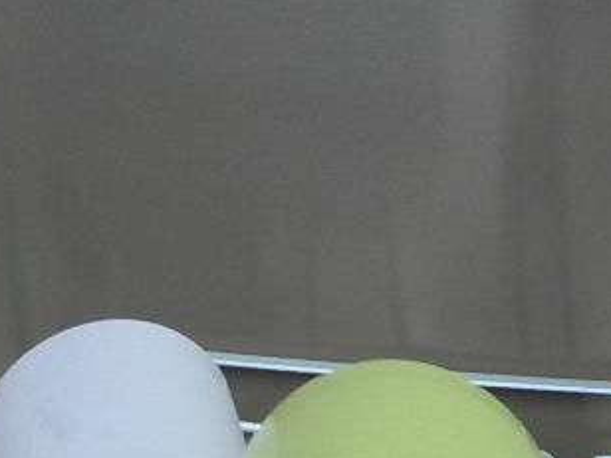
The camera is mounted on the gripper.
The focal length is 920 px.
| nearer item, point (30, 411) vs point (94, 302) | point (30, 411) |
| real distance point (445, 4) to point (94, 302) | 178mm |
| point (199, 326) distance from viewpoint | 358mm |
